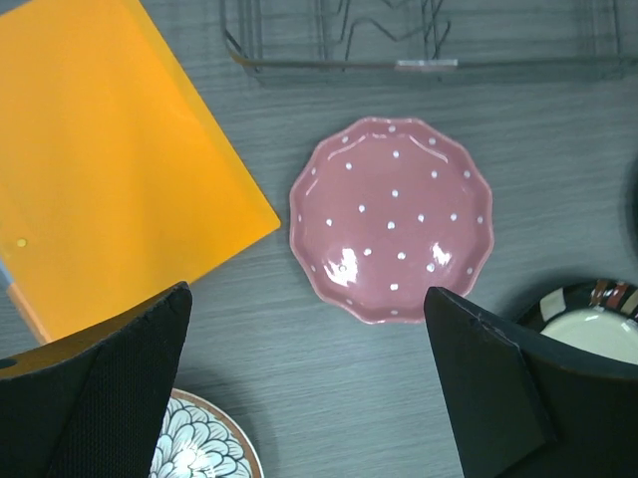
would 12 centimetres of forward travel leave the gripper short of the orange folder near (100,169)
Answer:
yes
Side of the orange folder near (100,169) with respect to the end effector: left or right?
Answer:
left
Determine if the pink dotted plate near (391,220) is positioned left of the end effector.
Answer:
no
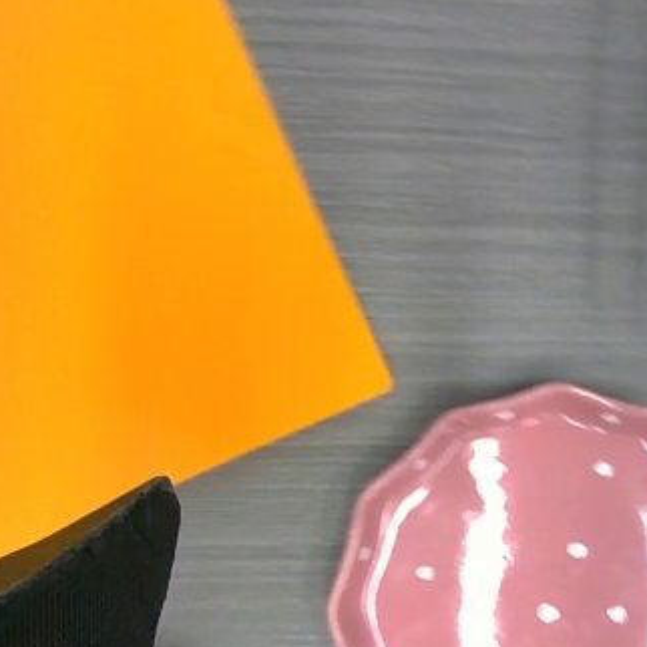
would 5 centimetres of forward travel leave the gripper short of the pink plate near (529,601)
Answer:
yes
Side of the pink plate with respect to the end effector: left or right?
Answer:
right
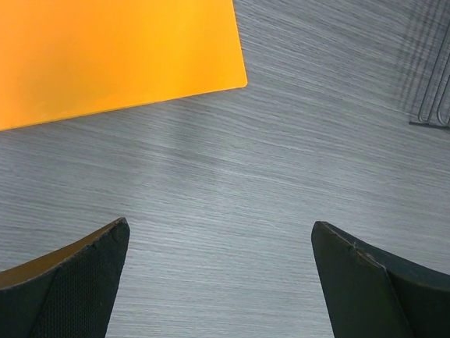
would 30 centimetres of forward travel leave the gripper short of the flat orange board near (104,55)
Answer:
no
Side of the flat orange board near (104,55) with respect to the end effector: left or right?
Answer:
left
